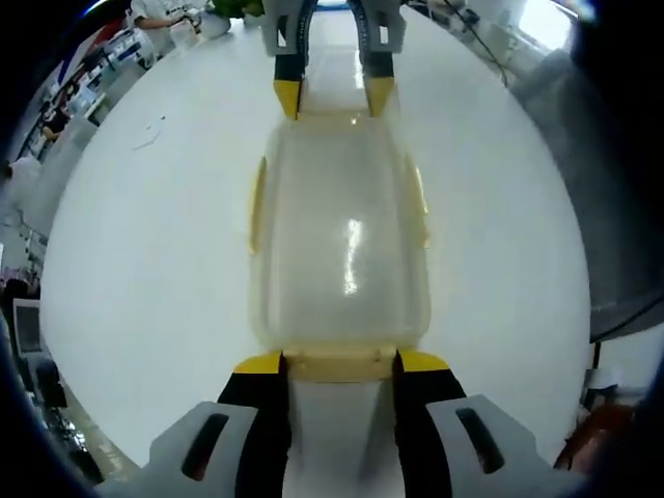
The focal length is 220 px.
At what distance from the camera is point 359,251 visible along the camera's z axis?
131 mm

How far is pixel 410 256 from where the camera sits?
0.429 feet

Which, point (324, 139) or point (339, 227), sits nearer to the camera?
point (339, 227)

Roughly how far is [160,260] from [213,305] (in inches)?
2.94

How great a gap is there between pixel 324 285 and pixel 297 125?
0.508 ft

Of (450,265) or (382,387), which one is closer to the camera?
(382,387)

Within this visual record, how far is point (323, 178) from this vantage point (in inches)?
5.83

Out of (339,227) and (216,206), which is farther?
(216,206)

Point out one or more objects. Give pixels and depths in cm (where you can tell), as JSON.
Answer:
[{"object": "round white table", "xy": [135, 280]}, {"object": "yellow end latch", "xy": [339, 363], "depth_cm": 10.9}, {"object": "container", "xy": [340, 244], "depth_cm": 13.3}]

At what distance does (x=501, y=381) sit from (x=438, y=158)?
0.20 m

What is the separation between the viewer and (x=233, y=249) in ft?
0.49

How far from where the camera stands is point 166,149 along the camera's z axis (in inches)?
7.51

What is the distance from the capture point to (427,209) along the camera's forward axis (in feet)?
0.51

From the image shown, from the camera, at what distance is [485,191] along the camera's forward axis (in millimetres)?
159

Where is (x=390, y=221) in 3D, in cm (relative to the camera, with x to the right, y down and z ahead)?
(3.3, -1.8, 13.7)

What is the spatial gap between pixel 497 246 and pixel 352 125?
165 mm

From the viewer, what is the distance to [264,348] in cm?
12.7

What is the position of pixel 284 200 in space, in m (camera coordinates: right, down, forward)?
(-0.036, -0.033, 0.144)
